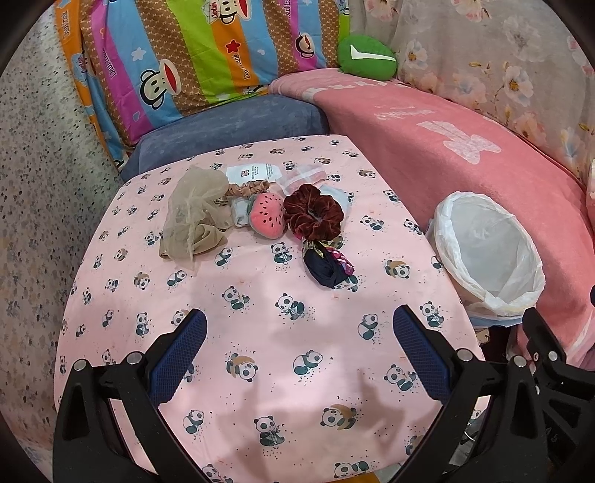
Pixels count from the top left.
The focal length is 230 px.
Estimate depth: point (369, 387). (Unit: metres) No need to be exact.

0.20 metres

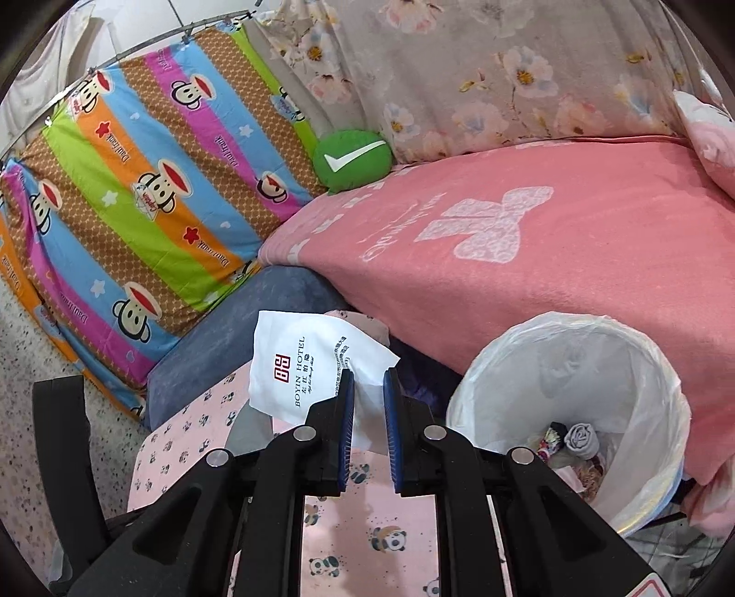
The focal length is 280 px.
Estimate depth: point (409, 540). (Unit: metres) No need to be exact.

0.19 metres

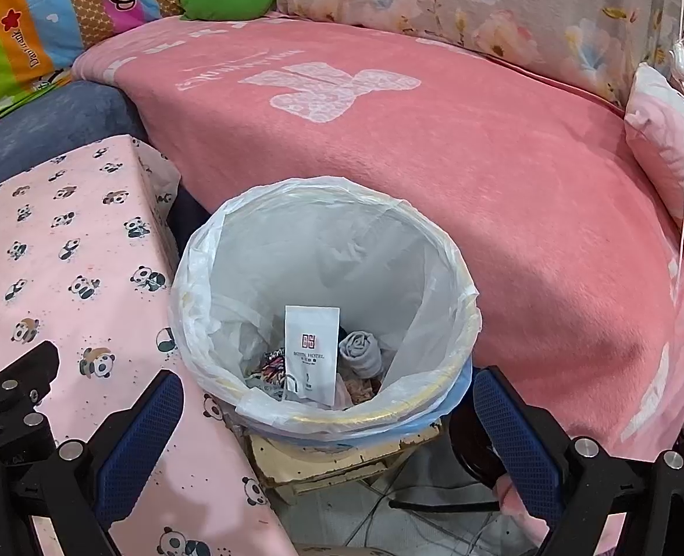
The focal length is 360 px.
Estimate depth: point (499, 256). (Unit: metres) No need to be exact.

0.32 metres

